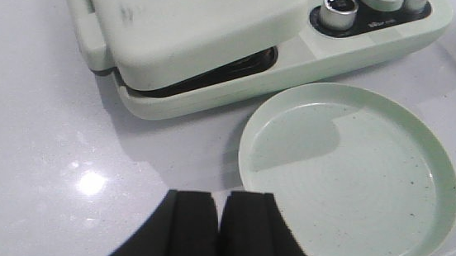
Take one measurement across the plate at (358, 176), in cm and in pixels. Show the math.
Actual size ≈ 18.3 cm
Edge pixels: (277, 94), (428, 255)
Size in the image = √((428 − 277)² + (255 − 94)²) = 221 px
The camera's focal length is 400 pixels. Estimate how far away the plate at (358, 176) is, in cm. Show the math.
Depth = focal length × actual size ÷ size in the image = 400 × 18.3 ÷ 221 = 33.1 cm
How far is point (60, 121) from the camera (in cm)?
38.8
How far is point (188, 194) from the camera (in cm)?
11.3
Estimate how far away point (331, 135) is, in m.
0.385
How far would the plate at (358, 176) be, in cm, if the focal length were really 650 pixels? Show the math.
Depth = focal length × actual size ÷ size in the image = 650 × 18.3 ÷ 221 = 53.8 cm
